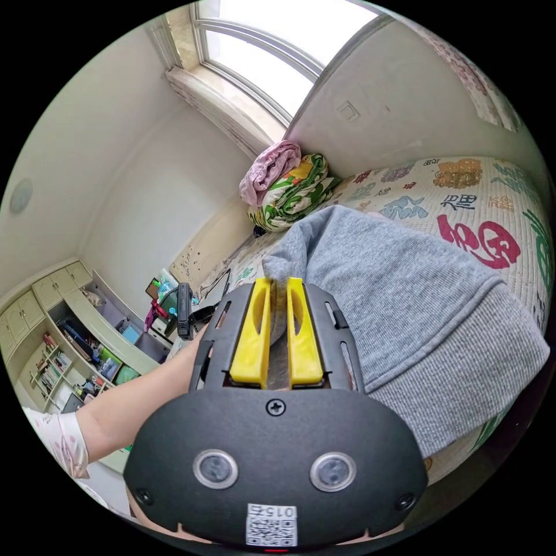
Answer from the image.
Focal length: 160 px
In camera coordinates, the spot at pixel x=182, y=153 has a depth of 2.5 metres.
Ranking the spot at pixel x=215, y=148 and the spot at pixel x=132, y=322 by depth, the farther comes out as the spot at pixel x=132, y=322.
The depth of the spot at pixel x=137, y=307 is 3.4 metres.
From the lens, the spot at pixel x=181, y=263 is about 3.4 metres away.
